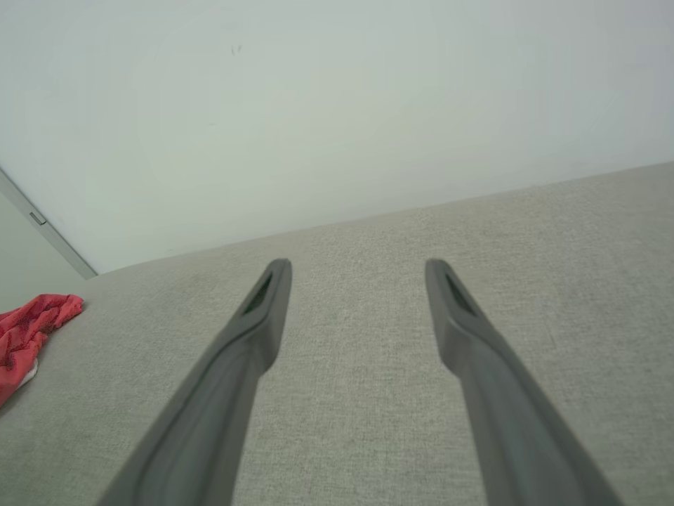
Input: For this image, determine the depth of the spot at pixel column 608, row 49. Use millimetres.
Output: Looking through the camera, the spot at pixel column 608, row 49 is about 427 mm away.
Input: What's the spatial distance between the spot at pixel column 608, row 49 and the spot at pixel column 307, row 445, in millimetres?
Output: The estimated distance from the spot at pixel column 307, row 445 to the spot at pixel column 608, row 49 is 588 mm.
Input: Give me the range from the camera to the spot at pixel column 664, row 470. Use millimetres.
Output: The spot at pixel column 664, row 470 sits 154 mm from the camera.
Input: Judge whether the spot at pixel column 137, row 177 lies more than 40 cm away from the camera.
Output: yep
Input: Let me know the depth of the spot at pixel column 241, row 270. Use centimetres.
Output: Measured from the camera, the spot at pixel column 241, row 270 is 44.8 cm away.
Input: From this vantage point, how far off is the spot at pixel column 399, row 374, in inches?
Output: The spot at pixel column 399, row 374 lies at roughly 9.6 in from the camera.
